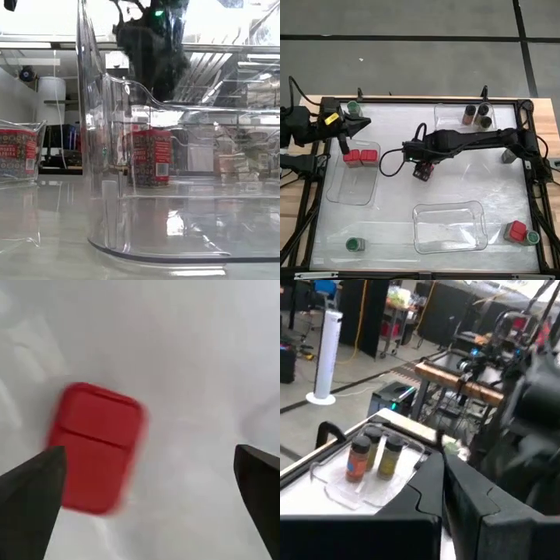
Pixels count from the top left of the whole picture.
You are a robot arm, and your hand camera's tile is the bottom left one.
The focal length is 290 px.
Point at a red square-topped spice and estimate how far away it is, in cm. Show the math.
Position in the image: (95, 446)
Edges: (48, 436), (132, 463)
Span in pixels = √((132 − 48)² + (463 − 436)²) = 88 px
Physical span ≈ 4.6 cm
Distance from the camera = focal length × physical span / span in pixels = 290 × 4.6 / 88 = 15.2 cm
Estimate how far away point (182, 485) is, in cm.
24.4
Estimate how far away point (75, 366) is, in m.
0.225
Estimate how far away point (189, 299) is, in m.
0.237
